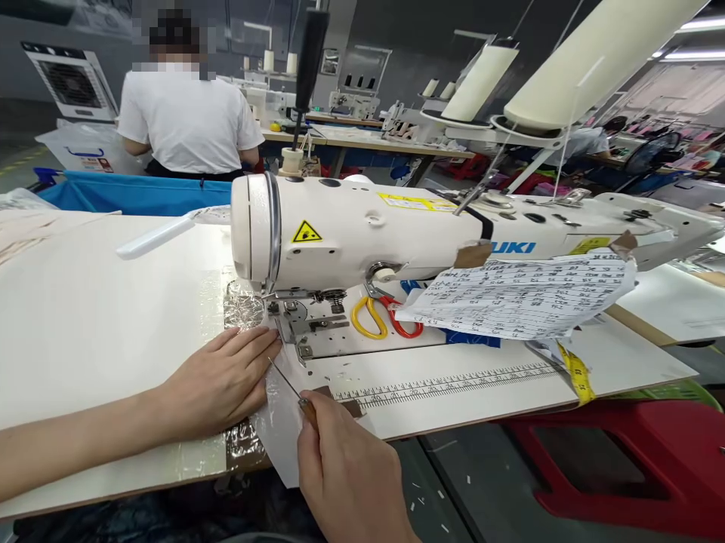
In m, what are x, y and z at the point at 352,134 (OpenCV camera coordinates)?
(-0.071, -1.117, 1.501)

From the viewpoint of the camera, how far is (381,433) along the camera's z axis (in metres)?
0.263

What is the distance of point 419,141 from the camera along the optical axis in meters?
1.681

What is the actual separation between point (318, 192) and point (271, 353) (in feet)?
0.777

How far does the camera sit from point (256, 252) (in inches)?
5.94

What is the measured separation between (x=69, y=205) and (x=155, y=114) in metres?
0.456

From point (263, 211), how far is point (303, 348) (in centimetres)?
24.3

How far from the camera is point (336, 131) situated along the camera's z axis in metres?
1.442

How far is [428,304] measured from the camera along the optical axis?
0.962ft

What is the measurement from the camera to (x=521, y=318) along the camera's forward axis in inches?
13.13

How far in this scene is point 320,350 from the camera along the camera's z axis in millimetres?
310

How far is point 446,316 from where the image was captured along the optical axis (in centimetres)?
32.9

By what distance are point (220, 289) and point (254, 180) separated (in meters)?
0.261

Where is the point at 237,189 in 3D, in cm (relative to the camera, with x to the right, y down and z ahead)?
(-8.3, -7.3, 14.6)

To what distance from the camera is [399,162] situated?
187.2 cm

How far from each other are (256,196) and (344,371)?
0.923 ft

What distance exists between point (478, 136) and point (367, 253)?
47.3 cm

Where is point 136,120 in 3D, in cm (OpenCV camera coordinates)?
(-72.5, -66.1, 62.5)
